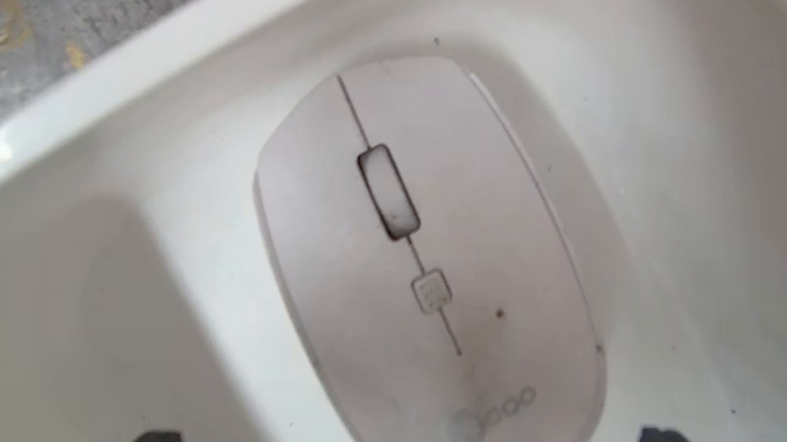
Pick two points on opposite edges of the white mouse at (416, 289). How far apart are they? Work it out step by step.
Actual span ~ 6.8 cm
Edge pixels: (303, 340), (559, 227)
Apparent span = sqrt((559 - 303)**2 + (340 - 227)**2) = 280 px
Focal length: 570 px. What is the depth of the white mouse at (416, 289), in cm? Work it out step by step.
Distance from the camera = focal length * actual span / apparent span = 570 * 6.8 / 280 = 13.8 cm
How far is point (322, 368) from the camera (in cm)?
14.2
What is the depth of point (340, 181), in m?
0.132
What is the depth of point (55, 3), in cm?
12.5
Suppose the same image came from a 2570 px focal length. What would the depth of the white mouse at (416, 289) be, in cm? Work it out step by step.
Distance from the camera = focal length * actual span / apparent span = 2570 * 6.8 / 280 = 62.4 cm
